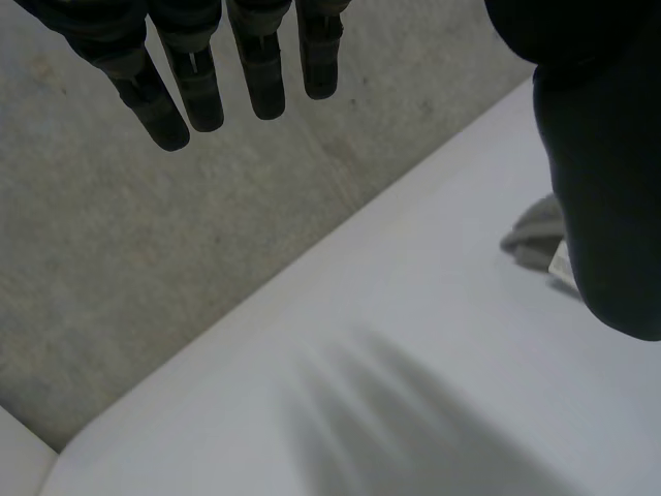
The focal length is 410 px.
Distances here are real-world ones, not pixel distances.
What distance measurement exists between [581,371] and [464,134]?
581mm

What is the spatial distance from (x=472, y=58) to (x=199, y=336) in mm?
674

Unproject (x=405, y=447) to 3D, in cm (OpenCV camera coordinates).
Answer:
(4.2, 11.3, 23.2)

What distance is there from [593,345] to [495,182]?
0.946ft

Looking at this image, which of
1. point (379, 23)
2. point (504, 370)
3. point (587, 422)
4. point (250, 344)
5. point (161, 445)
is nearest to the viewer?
point (587, 422)

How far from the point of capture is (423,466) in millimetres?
213

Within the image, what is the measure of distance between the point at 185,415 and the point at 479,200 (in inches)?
15.80

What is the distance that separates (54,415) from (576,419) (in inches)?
25.83

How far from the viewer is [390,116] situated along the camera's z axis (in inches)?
27.21

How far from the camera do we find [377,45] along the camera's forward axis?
26.22 inches

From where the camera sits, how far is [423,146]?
0.721 m

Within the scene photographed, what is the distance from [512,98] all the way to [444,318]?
58.1 centimetres

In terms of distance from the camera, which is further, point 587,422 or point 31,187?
point 31,187

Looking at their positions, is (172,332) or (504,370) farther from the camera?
(172,332)

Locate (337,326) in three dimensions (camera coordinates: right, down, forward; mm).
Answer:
(6, 74, 404)

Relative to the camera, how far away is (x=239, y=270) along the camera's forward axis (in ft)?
2.085

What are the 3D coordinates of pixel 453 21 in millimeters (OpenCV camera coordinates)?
(216, -406, 708)

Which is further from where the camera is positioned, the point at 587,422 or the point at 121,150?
the point at 121,150

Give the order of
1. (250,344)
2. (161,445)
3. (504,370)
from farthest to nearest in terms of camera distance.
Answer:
1. (250,344)
2. (161,445)
3. (504,370)

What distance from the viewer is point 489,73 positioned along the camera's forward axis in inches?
29.43

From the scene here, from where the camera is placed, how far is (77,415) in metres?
0.582

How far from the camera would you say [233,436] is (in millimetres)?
353

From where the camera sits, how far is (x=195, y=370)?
0.526 metres
